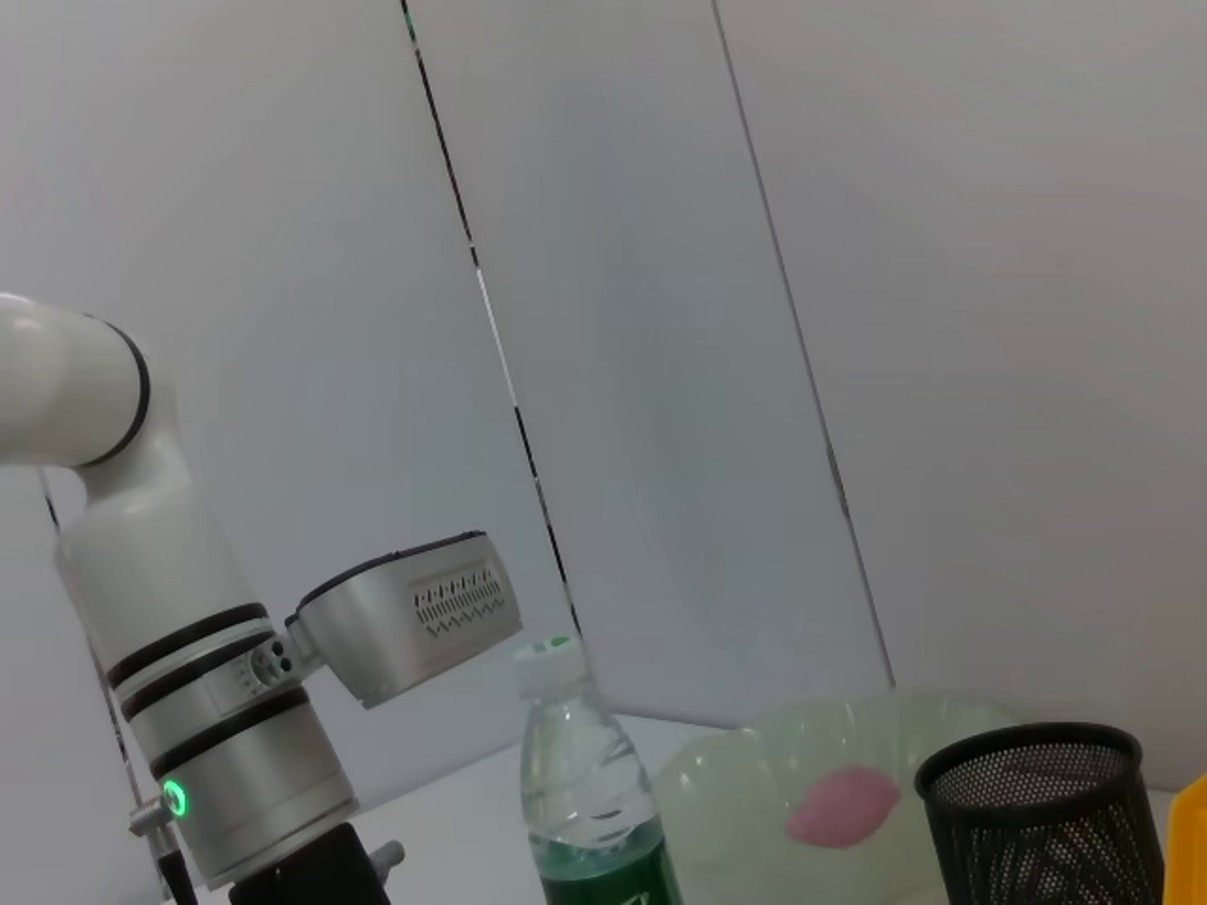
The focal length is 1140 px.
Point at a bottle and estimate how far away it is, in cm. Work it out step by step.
Pixel: (593, 821)
Endpoints: (523, 796), (639, 765)
Span in pixels = sqrt((639 - 523)^2 + (796 - 765)^2) = 120 px
Real span ≈ 5.4 cm
Depth = focal length * real span / span in pixels = 1140 * 5.4 / 120 = 51.3 cm
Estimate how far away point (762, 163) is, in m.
0.735
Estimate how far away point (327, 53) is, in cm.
101.1
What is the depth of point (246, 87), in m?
0.976
